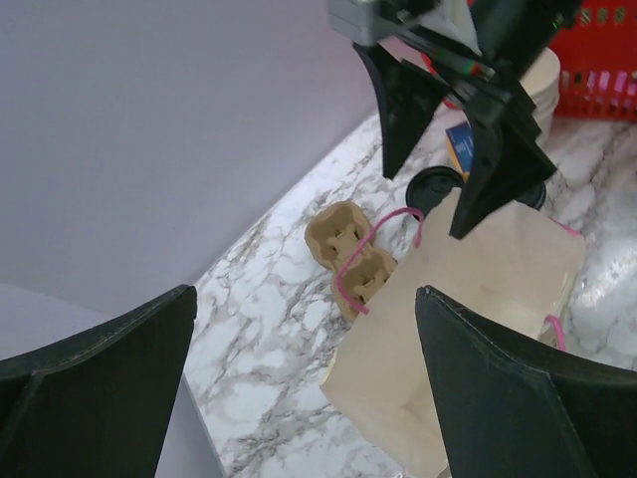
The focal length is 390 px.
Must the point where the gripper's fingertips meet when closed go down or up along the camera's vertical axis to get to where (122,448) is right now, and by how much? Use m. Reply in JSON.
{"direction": "down", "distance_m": 0.032}

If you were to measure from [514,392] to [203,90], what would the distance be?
61.8cm

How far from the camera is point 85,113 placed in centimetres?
52.0

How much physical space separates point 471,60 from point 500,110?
0.118 ft

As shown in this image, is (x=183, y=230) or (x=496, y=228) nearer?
(x=496, y=228)

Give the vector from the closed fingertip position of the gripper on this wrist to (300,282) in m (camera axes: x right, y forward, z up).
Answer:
(-0.031, 0.550, -0.050)

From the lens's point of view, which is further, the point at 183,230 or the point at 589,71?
the point at 183,230

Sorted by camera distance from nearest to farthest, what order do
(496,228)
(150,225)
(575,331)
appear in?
1. (496,228)
2. (575,331)
3. (150,225)

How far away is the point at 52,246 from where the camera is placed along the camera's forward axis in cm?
60.6

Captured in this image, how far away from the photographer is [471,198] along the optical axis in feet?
0.86

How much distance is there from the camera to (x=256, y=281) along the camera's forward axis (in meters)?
0.74

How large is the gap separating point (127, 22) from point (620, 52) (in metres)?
0.61

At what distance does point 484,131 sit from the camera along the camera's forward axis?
217 millimetres

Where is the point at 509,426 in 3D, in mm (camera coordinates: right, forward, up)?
(37, 76, -36)

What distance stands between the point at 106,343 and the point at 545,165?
0.869ft

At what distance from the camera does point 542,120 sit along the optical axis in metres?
0.52

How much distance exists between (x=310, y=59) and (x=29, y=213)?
1.626 feet

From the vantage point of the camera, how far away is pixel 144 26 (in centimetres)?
49.8

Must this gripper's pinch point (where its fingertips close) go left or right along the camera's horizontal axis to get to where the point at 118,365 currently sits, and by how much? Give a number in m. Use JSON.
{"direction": "left", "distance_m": 0.042}

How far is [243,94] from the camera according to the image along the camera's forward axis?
631mm

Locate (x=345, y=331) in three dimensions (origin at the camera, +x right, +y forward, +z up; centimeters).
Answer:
(3.9, 62.0, -13.9)

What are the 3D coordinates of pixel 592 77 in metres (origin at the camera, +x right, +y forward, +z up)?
(0.363, 0.515, 0.223)

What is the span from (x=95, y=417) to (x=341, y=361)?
269mm

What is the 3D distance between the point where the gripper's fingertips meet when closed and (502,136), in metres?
0.15

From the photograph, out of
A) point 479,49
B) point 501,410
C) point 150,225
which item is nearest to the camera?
point 501,410

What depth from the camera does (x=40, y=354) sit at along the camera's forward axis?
0.08m
